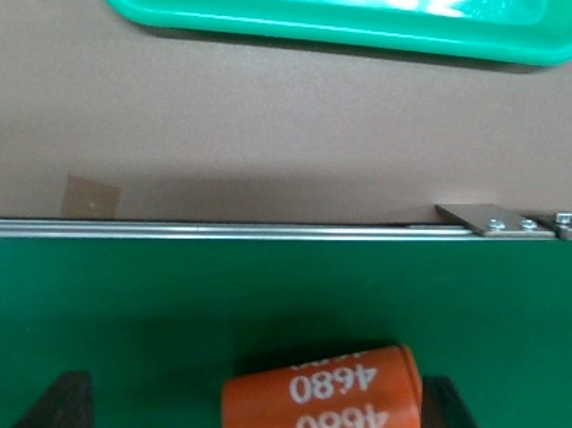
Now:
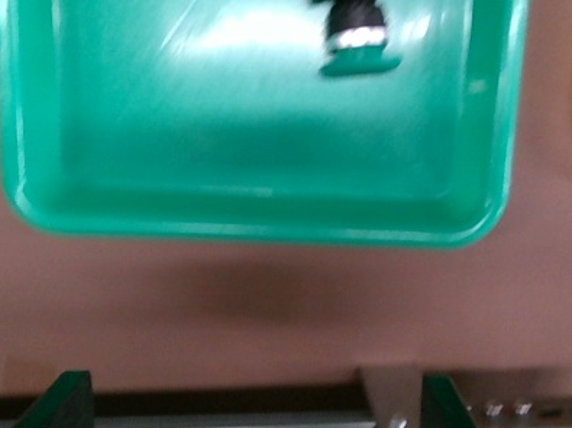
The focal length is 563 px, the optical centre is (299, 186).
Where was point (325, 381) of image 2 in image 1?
[400, 218]
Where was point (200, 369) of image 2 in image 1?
[272, 199]
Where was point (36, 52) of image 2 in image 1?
out of view
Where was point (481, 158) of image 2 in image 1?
out of view
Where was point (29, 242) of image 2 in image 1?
[105, 48]
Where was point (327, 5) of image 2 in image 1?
out of view
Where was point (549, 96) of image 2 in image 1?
out of view
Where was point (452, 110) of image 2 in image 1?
out of view
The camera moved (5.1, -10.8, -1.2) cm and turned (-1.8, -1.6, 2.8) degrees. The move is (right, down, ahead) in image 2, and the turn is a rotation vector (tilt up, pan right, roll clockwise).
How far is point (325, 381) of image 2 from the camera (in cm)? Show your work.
Same point in image 1: (400, 218)
Lens distortion: small
Without the rotation = (400, 218) rotated by (1.8, 1.6, -2.8) degrees = (417, 195)
Shift in y = 195 − 381 = -186 px
Pixels from centre = 195 − 186 = 9 px
Depth = (focal length × move down − pixels from centre × move ahead) ÷ shift = (563 × (-10.8) − 9 × (-1.2)) ÷ (-186) = (-6080.4 − (-10.8)) ÷ (-186) = -6069.6 ÷ (-186) = 32.6 cm
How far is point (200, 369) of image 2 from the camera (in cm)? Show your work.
Same point in image 1: (272, 199)
Lens distortion: small
Without the rotation = (272, 199) rotated by (1.8, 1.6, -2.8) degrees = (288, 182)
Shift in y = 182 − 369 = -187 px
Pixels from centre = 182 − 186 = -4 px
Depth = (focal length × move down − pixels from centre × move ahead) ÷ shift = (563 × (-10.8) − (-4) × (-1.2)) ÷ (-187) = (-6080.4 − 4.8) ÷ (-187) = -6085.2 ÷ (-187) = 32.5 cm
